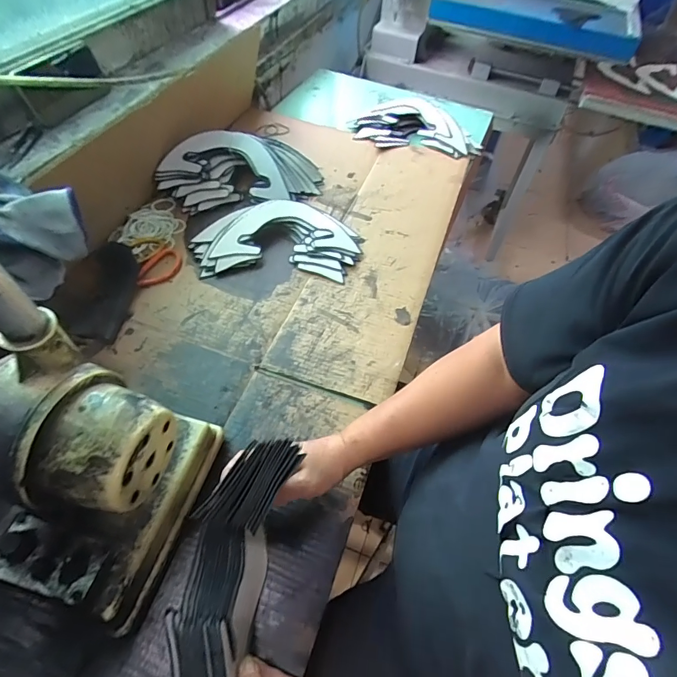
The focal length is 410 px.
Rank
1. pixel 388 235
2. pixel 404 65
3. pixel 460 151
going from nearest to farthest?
1. pixel 388 235
2. pixel 460 151
3. pixel 404 65

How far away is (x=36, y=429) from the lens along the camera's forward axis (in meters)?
0.314

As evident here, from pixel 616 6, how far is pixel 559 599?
1.438m

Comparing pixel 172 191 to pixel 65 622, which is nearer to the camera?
pixel 65 622

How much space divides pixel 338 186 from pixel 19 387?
0.686 meters

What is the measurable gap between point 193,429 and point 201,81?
647 mm

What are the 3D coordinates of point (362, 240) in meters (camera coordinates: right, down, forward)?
(0.045, -0.181, 0.753)

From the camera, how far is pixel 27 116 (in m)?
0.632

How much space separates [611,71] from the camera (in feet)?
4.025

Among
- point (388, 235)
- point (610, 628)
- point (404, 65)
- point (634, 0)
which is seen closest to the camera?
point (610, 628)

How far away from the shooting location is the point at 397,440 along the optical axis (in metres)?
0.441

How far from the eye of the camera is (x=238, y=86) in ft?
3.042

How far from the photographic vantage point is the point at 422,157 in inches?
36.27

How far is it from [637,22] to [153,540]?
1380 mm

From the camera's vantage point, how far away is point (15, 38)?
0.632 metres

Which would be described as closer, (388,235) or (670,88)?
(388,235)

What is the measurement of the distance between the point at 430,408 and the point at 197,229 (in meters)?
0.557

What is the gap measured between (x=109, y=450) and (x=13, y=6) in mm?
725

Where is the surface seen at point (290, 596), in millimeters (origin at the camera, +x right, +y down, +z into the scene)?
(-52, 276, 436)

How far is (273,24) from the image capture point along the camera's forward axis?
3.563 feet

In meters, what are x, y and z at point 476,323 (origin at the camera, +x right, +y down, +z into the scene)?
(0.487, -0.052, 1.438)

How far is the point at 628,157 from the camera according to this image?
2133 mm

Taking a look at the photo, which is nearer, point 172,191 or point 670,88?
point 172,191
